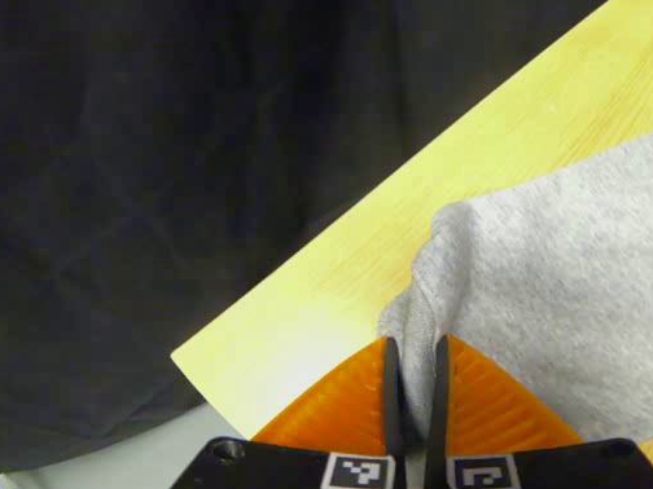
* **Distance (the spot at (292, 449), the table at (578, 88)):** 273mm
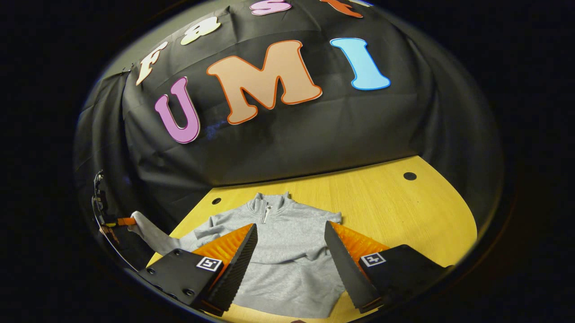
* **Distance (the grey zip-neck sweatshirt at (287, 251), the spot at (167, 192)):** 811mm
